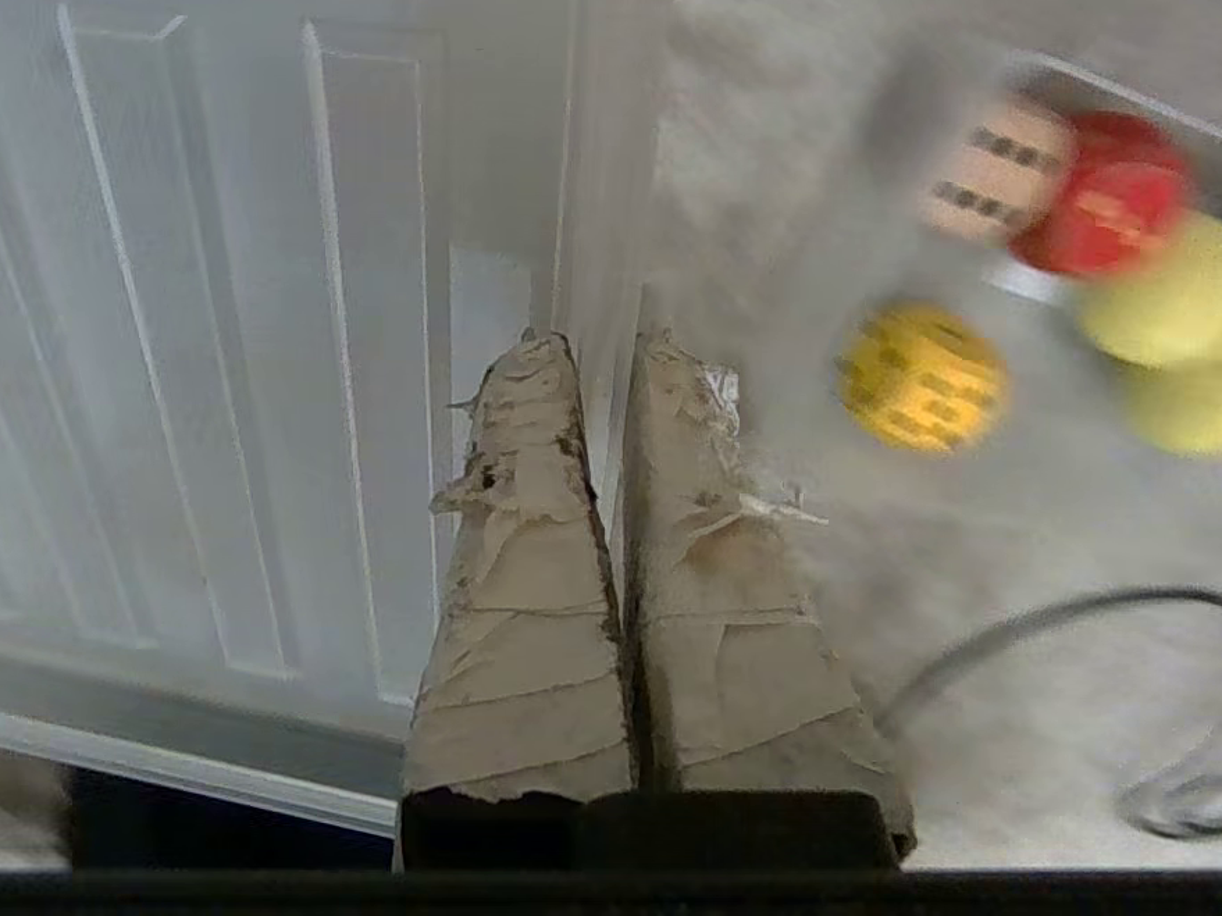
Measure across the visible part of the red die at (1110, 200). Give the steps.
Physical size ~ 5.9 cm
Edges: (1074, 274), (1149, 122)
Size in the image = sqrt((1149 - 1074)**2 + (274 - 122)**2) = 169 px
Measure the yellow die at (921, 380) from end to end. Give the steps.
Physical size ~ 6.5 cm
Edges: (858, 340), (991, 424)
Size in the image = sqrt((991 - 858)**2 + (424 - 340)**2) = 157 px
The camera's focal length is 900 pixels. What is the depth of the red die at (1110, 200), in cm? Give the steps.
Depth = focal length * physical size / size in the image = 900 * 5.9 / 169 = 31.4 cm
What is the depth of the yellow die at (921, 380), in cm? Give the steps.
Depth = focal length * physical size / size in the image = 900 * 6.5 / 157 = 37.3 cm
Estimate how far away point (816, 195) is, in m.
0.367
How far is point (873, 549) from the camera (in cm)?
50.8
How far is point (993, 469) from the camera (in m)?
0.476
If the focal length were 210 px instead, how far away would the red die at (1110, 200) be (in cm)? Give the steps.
Depth = focal length * physical size / size in the image = 210 * 5.9 / 169 = 7.3 cm
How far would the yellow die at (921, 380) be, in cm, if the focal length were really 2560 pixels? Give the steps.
Depth = focal length * physical size / size in the image = 2560 * 6.5 / 157 = 106.0 cm
